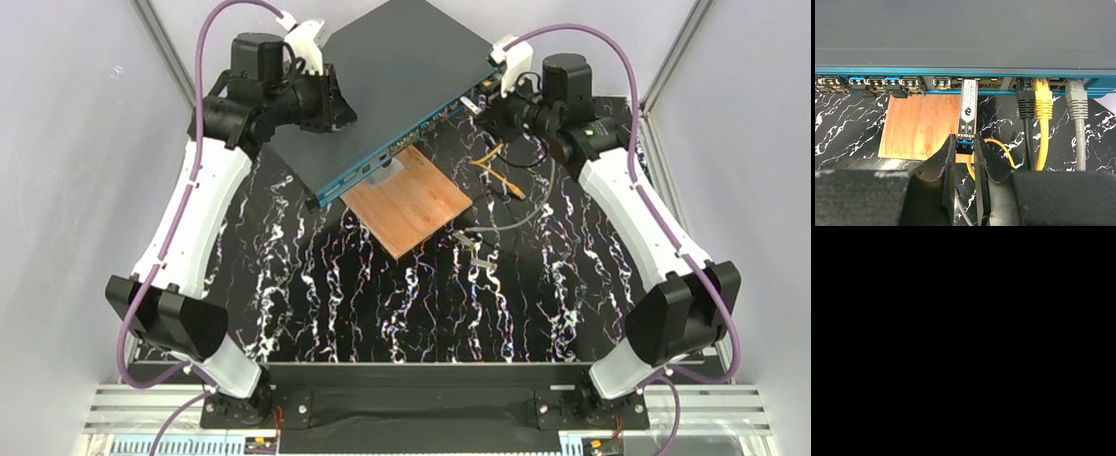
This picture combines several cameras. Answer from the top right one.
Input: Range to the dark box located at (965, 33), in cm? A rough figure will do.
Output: Around 15 centimeters.
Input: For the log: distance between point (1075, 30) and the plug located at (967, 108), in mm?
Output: It's about 111 millimeters.
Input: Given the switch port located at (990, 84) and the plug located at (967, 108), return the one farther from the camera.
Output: The farther one is the switch port.
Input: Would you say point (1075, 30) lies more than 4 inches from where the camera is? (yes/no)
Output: Yes
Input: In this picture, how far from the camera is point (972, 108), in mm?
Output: Point (972, 108) sits about 137 millimeters away.
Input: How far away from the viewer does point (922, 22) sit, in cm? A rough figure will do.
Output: Around 16 centimeters.
